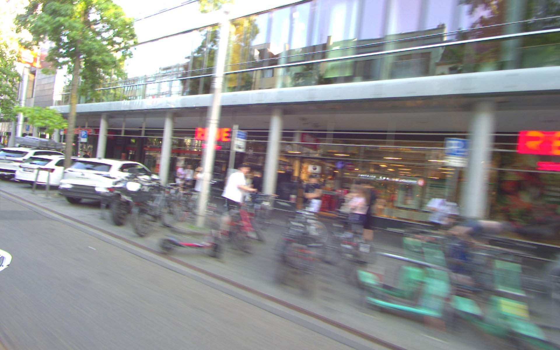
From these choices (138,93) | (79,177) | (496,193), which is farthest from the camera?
(138,93)

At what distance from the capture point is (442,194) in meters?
10.5

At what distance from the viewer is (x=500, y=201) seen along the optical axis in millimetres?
9533

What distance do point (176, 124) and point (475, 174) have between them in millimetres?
14813

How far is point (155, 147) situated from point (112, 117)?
3513mm

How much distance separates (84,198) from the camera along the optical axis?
892 centimetres

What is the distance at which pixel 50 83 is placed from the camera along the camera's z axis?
69.9 feet

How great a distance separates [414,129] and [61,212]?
11889 millimetres

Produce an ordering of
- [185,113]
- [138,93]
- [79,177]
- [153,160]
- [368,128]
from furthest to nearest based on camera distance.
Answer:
[153,160] → [138,93] → [185,113] → [368,128] → [79,177]

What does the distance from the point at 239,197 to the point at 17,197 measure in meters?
8.18

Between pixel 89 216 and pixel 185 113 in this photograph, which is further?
pixel 185 113

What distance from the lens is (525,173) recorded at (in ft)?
30.2

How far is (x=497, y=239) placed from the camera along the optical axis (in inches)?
171

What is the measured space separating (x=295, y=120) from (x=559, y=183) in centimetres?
881

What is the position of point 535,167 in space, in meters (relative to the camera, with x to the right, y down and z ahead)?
(8.06, -0.48, 9.13)

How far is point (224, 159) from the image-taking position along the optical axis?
16.2 metres

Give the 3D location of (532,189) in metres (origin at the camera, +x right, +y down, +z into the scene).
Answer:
(7.96, 0.19, 9.11)

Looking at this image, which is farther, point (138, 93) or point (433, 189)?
point (138, 93)

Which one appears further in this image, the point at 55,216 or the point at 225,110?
the point at 225,110

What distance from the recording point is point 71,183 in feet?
29.5

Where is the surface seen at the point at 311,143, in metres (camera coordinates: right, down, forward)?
(1.07, -1.31, 10.03)

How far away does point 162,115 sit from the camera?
15245 mm

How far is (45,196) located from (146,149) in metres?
9.71
